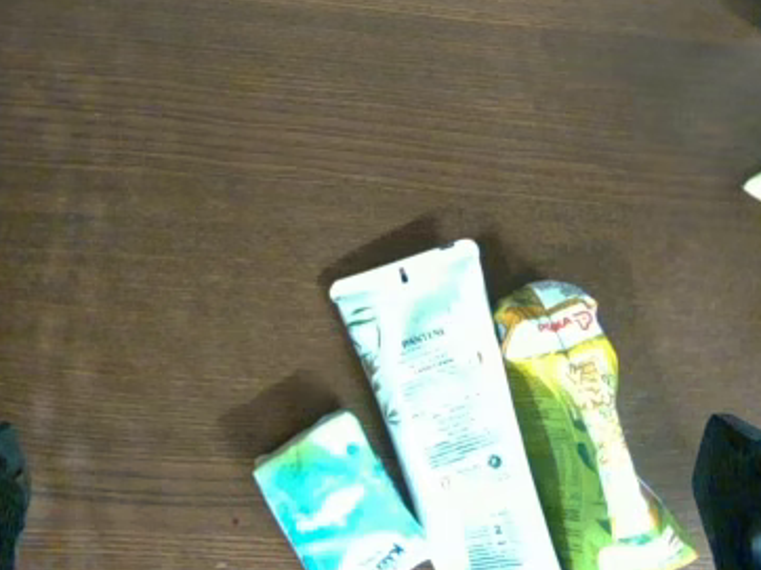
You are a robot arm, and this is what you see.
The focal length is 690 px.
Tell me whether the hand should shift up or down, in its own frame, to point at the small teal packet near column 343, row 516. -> down
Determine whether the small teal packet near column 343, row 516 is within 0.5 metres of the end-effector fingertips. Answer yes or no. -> yes
